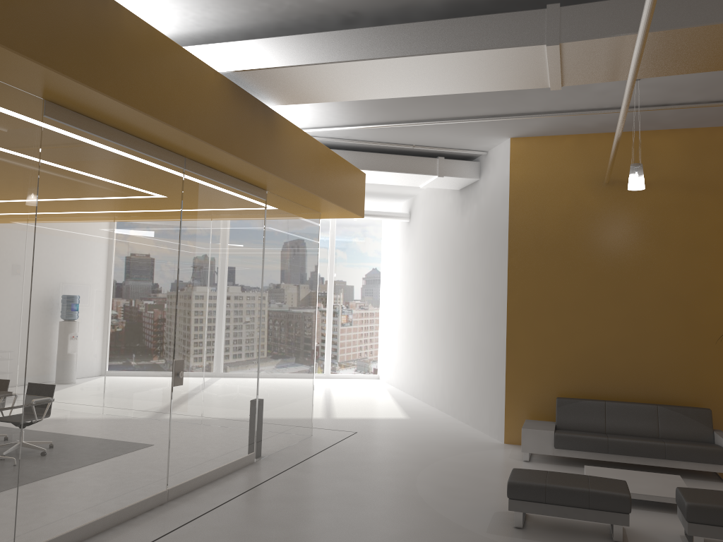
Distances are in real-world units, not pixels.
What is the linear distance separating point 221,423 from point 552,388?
4.74m

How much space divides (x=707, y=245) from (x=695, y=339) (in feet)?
4.20

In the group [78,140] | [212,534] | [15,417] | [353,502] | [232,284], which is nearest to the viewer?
[15,417]

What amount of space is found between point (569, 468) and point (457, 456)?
139 cm

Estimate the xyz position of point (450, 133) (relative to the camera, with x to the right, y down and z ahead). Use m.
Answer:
(1.30, -2.03, 9.20)

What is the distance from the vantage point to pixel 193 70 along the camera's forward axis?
534 centimetres

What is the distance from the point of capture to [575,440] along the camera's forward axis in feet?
25.4

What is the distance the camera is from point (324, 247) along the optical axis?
55.3 ft

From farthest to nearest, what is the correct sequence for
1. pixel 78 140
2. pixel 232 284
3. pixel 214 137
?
pixel 232 284
pixel 214 137
pixel 78 140

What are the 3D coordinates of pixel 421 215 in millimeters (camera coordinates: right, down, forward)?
(1310, -1217, 13743)

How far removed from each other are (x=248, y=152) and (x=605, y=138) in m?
5.37

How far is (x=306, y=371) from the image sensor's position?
8.90 metres

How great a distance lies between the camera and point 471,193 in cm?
1082

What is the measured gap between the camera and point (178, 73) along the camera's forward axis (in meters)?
5.13

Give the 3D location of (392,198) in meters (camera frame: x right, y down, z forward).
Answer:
(0.72, -1.70, 14.75)

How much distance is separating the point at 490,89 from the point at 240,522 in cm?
457

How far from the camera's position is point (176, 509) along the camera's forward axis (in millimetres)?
5683

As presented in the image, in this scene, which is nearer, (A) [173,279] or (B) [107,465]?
(B) [107,465]

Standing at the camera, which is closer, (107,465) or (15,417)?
(15,417)

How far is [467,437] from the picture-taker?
944 centimetres

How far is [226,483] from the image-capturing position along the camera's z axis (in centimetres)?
657

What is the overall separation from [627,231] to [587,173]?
100 centimetres

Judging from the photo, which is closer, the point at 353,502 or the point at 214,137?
the point at 214,137
